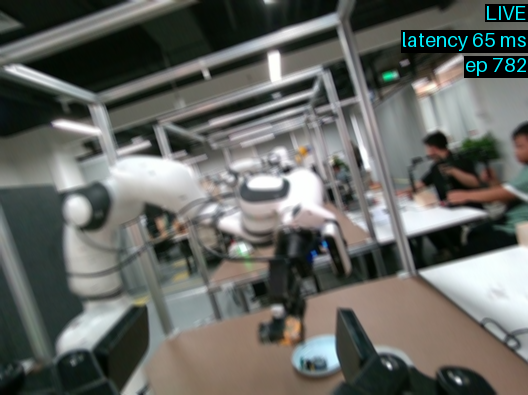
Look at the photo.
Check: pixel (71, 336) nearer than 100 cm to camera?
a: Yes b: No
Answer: a
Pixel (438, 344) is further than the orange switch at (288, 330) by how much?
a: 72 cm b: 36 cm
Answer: b
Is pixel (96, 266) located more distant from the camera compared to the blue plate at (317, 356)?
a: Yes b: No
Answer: b
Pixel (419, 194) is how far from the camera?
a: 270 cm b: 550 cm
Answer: a
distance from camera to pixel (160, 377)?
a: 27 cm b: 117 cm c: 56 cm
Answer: b
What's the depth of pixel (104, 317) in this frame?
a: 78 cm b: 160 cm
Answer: a
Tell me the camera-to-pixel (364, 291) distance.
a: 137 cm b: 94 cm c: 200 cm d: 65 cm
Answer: a
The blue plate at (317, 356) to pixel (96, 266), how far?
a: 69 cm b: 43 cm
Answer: a
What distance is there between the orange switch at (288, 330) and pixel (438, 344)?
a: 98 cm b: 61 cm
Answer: b
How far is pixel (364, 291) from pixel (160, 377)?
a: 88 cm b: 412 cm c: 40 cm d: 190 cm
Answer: a
